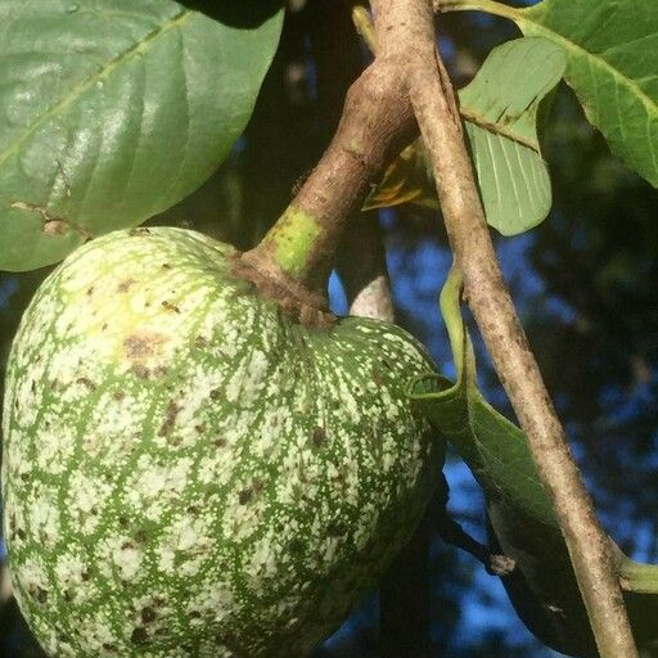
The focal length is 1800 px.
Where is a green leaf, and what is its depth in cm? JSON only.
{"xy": [481, 423], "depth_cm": 35.9}
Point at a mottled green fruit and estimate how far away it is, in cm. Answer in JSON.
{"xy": [199, 471], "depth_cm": 35.4}
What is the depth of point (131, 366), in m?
0.36
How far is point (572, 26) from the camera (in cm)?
39.6
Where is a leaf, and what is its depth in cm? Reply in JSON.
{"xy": [510, 131], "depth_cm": 39.1}
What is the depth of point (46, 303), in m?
0.38
